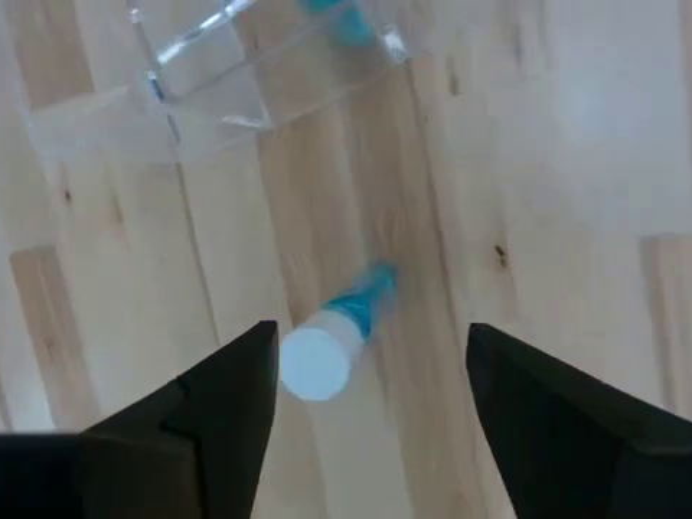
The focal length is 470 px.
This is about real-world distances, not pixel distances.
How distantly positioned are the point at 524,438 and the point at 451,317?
0.130 m

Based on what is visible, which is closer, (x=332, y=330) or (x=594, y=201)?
(x=332, y=330)

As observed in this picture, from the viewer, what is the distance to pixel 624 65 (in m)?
0.179

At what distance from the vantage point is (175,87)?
0.749 feet

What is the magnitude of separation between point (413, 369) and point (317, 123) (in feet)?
0.398

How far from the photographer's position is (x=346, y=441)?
23.2 cm

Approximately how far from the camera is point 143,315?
25.3 centimetres

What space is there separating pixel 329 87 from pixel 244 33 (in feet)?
0.161

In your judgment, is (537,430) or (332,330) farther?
(332,330)

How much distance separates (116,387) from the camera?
26.6cm

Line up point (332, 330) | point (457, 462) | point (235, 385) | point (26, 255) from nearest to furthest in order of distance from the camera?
point (235, 385) < point (332, 330) < point (457, 462) < point (26, 255)

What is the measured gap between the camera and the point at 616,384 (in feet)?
0.642

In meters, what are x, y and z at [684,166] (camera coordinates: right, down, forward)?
(0.126, -0.035, 0.179)

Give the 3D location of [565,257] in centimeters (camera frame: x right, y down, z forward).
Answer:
(8.9, -0.1, 19.4)

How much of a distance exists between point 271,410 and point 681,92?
18.4 centimetres

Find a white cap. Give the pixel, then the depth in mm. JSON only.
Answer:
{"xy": [317, 359], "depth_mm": 134}

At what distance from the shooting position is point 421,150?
202 mm

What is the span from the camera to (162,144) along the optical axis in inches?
9.24
